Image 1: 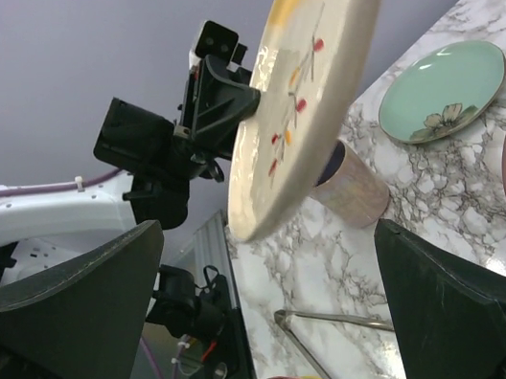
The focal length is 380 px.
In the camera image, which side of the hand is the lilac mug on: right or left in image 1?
right
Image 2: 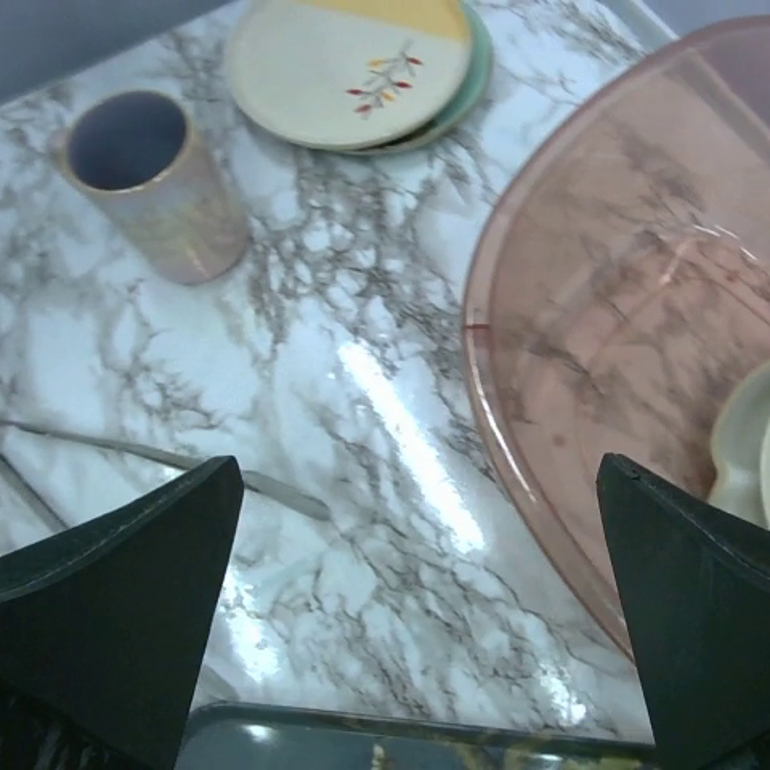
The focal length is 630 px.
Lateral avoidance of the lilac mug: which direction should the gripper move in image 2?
right
